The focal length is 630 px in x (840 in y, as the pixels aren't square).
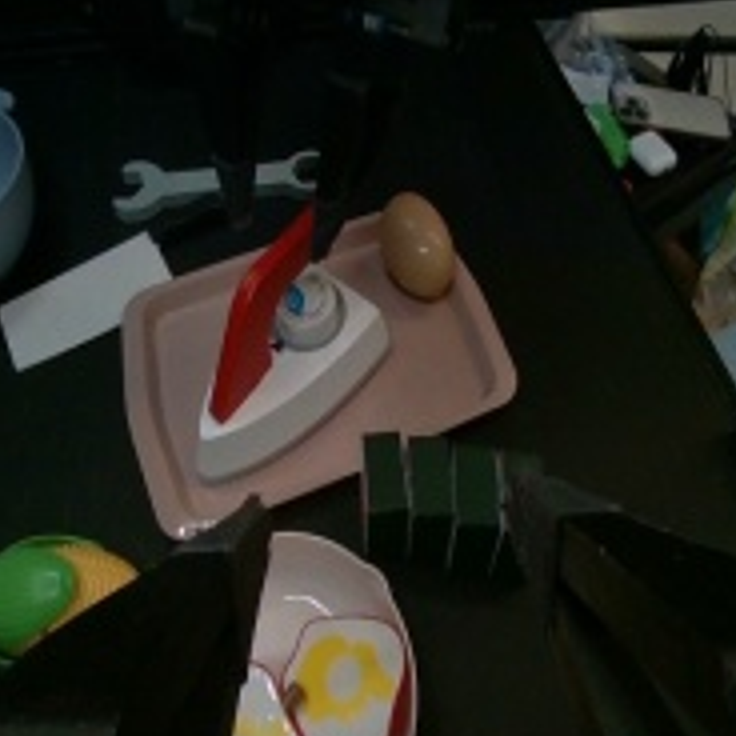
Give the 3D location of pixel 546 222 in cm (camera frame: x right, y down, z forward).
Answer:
(12.9, -7.9, 45.7)

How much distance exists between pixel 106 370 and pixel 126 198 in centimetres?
12.3

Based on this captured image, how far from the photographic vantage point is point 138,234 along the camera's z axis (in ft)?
1.452

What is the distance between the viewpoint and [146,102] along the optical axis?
52.2 cm

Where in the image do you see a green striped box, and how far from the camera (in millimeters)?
(458, 502), 295 millimeters

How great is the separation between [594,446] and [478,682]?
13.1 cm

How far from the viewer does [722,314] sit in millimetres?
1169

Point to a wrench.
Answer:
(210, 182)

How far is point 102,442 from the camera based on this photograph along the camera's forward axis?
0.356m

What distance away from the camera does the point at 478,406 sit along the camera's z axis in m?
0.360

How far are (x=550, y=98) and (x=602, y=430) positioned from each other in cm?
26.2

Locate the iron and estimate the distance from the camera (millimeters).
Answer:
[286,326], 354 millimeters

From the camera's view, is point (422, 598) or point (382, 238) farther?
point (382, 238)

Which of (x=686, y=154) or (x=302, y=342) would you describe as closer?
(x=302, y=342)

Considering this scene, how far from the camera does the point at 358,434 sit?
35.8 centimetres

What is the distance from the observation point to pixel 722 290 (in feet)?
3.892

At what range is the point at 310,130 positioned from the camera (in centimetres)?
50.7

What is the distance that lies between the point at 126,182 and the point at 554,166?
0.324m

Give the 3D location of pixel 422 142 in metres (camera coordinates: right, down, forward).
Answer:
(0.043, -0.133, 0.502)

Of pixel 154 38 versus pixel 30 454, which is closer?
pixel 30 454
